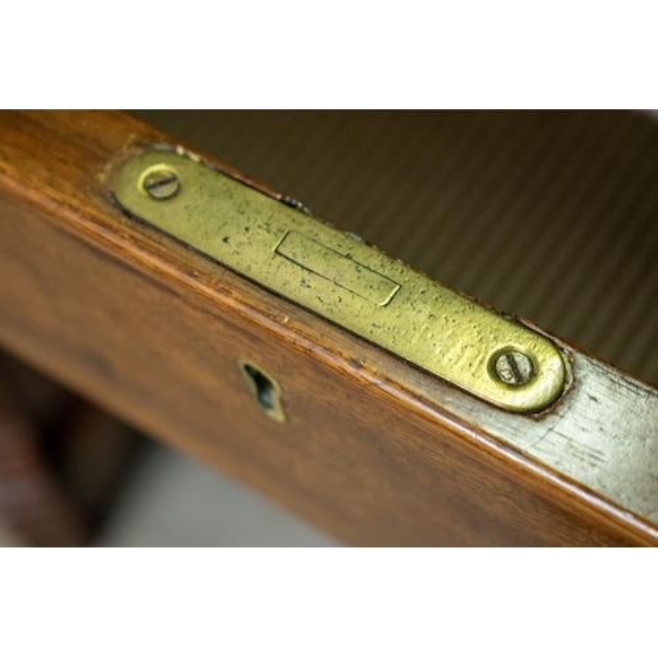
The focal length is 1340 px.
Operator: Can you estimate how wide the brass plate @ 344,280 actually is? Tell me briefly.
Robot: I'd say 1.1 cm.
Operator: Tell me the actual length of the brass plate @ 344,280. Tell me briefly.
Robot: Approximately 6.8 cm.
